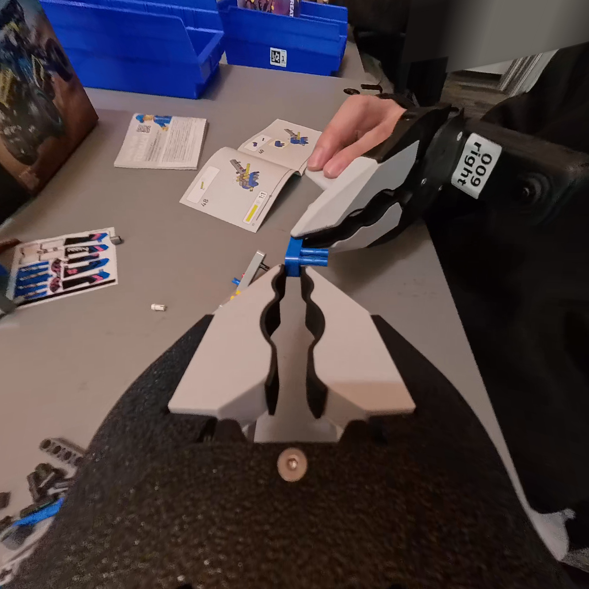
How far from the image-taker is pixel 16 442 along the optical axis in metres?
0.157

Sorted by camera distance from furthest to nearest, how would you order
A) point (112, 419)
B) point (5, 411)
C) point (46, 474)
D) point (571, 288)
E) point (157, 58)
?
1. point (157, 58)
2. point (571, 288)
3. point (5, 411)
4. point (46, 474)
5. point (112, 419)

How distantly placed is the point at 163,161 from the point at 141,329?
0.247m

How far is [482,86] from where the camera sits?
293.0 cm

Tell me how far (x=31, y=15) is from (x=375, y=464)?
0.502 meters

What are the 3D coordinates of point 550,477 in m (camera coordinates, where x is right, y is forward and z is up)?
(0.199, 0.192, -0.142)

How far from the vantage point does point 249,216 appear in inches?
11.15

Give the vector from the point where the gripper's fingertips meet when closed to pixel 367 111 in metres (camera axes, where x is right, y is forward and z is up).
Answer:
(0.053, 0.028, 0.120)

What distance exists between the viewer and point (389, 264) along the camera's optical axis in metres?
0.266

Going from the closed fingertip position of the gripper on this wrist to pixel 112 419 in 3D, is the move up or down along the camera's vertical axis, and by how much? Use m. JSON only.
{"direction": "down", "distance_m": 0.046}

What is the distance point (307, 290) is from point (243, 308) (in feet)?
0.114

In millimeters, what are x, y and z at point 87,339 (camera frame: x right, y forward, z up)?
(-165, 197, -36)

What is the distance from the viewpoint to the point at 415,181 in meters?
0.186

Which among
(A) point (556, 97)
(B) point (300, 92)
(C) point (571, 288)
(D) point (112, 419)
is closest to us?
(D) point (112, 419)

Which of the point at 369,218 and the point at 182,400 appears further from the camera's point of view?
the point at 369,218

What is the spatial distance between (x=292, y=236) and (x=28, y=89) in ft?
1.174

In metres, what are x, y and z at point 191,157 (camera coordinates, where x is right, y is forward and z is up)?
(-0.142, 0.340, 0.189)

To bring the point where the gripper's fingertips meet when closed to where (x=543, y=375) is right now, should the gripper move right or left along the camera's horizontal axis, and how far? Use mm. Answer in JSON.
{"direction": "right", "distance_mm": 202}

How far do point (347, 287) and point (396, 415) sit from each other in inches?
7.38

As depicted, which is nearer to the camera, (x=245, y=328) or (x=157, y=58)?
(x=245, y=328)

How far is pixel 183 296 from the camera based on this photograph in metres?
0.226

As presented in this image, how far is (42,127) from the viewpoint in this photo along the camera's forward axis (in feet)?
0.924

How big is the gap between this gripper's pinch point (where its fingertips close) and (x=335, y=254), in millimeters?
127

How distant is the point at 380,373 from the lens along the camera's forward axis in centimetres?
7.4

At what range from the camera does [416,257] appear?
274mm

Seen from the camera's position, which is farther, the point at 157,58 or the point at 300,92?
the point at 300,92

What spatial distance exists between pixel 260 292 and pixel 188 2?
697mm
